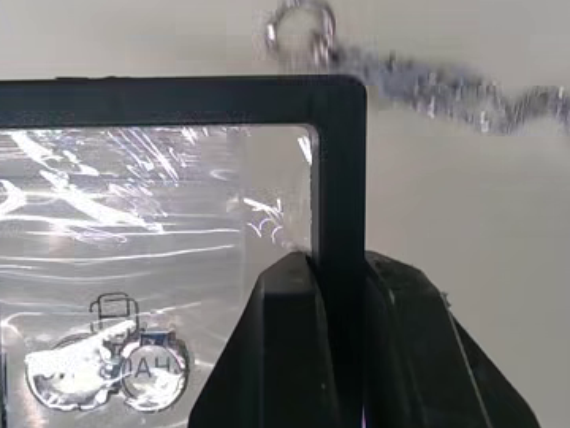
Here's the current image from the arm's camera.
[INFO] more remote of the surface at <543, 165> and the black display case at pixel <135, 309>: The surface at <543, 165>
